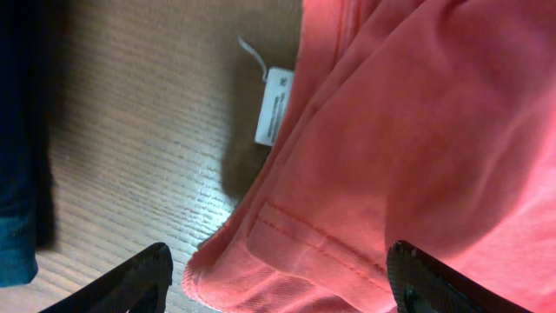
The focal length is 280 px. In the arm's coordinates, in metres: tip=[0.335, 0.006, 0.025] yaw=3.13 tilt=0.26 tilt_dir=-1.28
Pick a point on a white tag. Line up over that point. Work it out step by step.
White tag: pixel (281, 76)
Spot straight below the gripper: (279, 238)
Offset right in the picture ≈ -0.002 m
Offset up in the picture ≈ 0.061 m
Picture right, in the arm's axes = (cos(yaw), sin(yaw)) = (cos(3.13), sin(3.13)) = (-1.000, 0.012)
Picture up, in the arm's axes = (-sin(yaw), cos(yaw)) = (-0.012, -1.000)
Move = offset right × picture right + offset up × picture up = -0.002 × (-1.000, 0.012) + 0.061 × (-0.012, -1.000) = (0.001, -0.061) m
Goal = tip + move = (0.335, 0.006) + (0.001, -0.061) = (0.336, -0.055) m
Length of the move = √(0.001² + (-0.061)²) = 0.061 m
Lined up before moving (within 0.02 m)? 0.061 ≥ 0.02, so no
